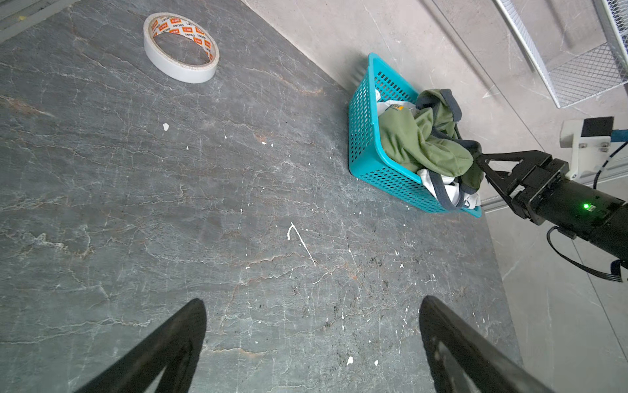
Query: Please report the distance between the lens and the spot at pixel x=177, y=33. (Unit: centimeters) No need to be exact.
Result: 33 cm
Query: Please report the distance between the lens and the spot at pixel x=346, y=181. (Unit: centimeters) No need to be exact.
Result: 43 cm
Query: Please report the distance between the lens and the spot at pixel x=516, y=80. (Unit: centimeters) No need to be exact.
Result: 52 cm
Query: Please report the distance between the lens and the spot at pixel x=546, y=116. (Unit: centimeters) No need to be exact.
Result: 58 cm
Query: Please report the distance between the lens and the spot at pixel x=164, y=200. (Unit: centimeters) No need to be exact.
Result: 25 cm
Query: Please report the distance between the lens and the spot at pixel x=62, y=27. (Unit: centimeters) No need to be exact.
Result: 25 cm
